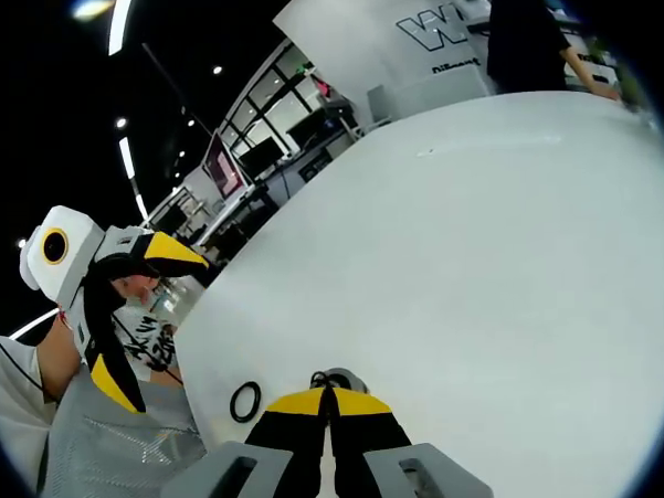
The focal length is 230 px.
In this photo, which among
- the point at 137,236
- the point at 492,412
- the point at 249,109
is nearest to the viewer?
the point at 492,412

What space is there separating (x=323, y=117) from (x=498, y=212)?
3170mm

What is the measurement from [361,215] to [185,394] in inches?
16.06

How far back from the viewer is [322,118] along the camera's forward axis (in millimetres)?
2832

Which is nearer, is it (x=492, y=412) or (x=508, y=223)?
(x=492, y=412)

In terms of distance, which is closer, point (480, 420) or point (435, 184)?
point (480, 420)

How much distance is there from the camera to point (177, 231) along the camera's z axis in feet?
10.038

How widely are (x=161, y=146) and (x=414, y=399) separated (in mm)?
4559

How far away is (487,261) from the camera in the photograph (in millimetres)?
161

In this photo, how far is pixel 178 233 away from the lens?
3.112 m

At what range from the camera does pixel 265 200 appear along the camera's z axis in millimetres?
874

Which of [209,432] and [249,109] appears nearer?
[209,432]

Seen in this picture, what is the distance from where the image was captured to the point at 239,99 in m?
3.277

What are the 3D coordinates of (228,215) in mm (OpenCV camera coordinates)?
(-329, -112, 690)

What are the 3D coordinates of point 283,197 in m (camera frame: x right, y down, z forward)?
(-0.454, -0.495, 2.137)

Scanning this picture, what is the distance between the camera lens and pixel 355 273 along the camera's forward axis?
0.252m

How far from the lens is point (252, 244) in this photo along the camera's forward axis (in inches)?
24.18

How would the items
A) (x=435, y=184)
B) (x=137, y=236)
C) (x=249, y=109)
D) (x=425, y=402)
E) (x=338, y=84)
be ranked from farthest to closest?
1. (x=249, y=109)
2. (x=338, y=84)
3. (x=435, y=184)
4. (x=137, y=236)
5. (x=425, y=402)

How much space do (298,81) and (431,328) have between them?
384.8 cm

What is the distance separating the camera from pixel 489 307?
131 mm

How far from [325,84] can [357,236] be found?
2.383 metres

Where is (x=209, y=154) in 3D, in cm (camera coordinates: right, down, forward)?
(-47.6, -38.7, 77.7)

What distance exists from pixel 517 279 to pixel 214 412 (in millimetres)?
322
